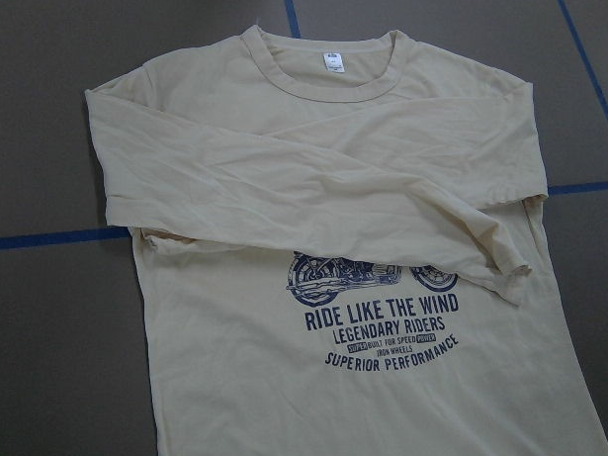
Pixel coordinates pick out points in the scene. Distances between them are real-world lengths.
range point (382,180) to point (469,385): 21.1 cm.
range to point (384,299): 43.0 cm.
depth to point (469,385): 41.9 cm.
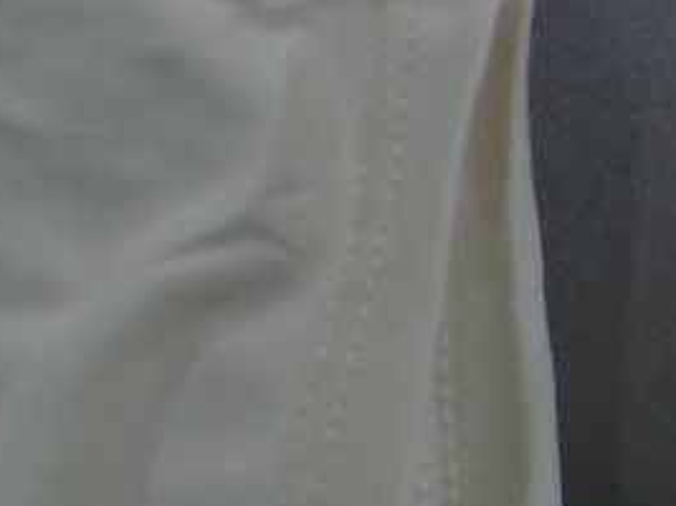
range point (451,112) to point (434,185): 1.0 cm.
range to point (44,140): 16.9 cm.
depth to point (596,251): 17.5 cm.
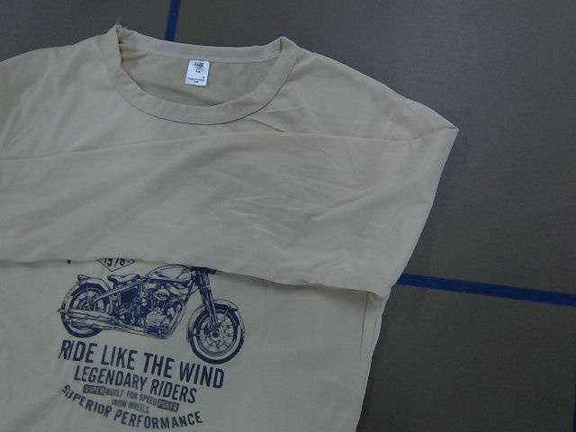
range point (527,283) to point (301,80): 26.7 cm.
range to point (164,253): 37.8 cm.
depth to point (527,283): 35.0 cm.
